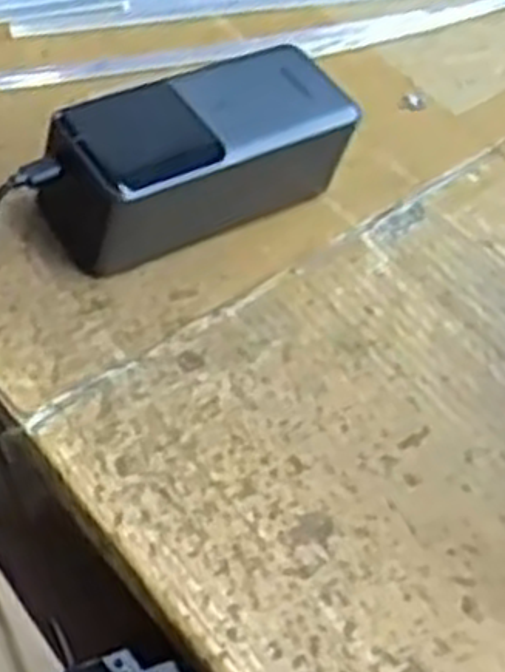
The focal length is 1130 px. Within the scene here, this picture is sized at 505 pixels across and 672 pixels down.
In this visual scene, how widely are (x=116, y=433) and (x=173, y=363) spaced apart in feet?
0.13

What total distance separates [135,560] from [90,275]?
0.380 feet

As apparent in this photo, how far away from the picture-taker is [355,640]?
0.39m

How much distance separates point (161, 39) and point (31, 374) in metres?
0.22

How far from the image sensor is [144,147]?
433 millimetres

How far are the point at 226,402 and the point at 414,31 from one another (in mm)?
290

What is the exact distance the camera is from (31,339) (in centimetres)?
42.1

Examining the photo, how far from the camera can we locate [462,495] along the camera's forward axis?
0.43 m

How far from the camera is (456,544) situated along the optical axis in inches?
16.64

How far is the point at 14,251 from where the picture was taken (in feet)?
1.45

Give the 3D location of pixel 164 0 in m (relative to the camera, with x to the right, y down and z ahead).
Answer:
(-0.045, -0.176, 0.575)

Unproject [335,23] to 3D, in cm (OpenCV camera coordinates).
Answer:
(4.5, -16.5, 59.1)

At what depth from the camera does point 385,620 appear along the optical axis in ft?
1.30

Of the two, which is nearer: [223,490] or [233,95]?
[223,490]

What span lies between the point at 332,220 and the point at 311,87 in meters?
0.06

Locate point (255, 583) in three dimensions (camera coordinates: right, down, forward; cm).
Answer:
(0.0, 8.0, 39.0)

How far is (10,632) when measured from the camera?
41.3 cm

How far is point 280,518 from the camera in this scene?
407 millimetres

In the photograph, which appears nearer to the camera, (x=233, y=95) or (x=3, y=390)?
(x=3, y=390)

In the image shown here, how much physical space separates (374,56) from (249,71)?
0.453ft
